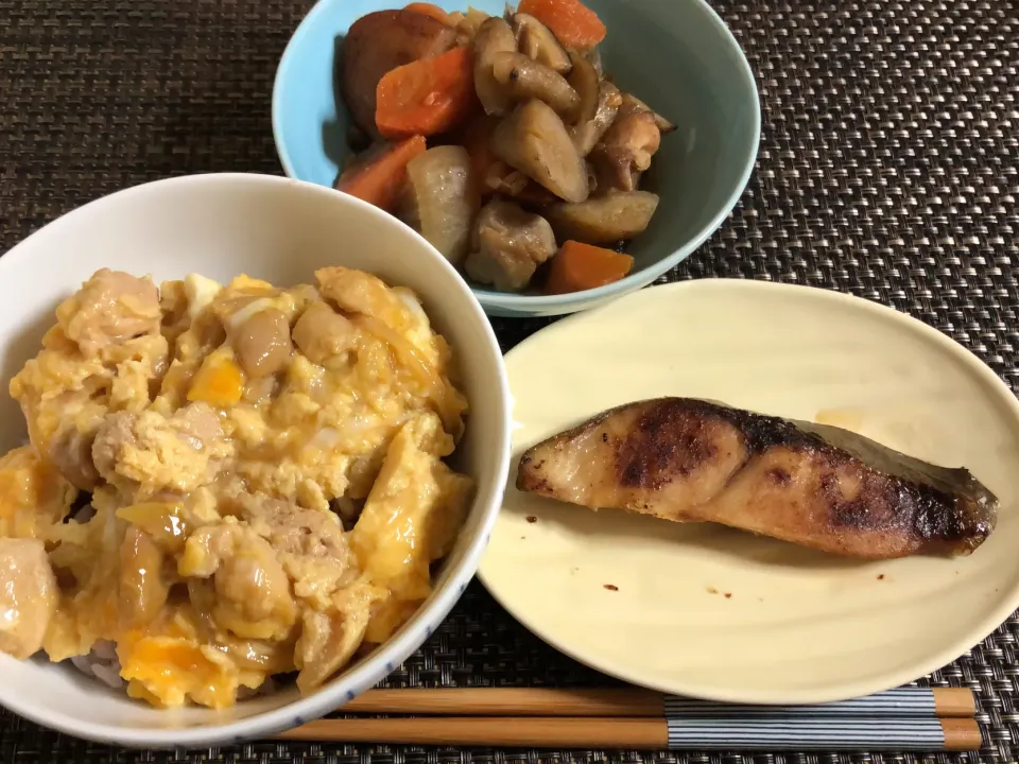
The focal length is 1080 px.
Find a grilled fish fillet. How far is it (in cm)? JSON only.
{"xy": [763, 479], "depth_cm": 30.9}
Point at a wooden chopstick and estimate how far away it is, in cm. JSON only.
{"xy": [655, 732], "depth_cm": 29.1}
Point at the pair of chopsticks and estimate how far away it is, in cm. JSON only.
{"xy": [655, 719], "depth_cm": 29.3}
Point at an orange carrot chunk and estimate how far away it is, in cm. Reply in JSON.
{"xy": [425, 96], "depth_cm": 34.2}
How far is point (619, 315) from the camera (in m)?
0.345
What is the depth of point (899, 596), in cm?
30.7
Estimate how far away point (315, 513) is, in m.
0.252
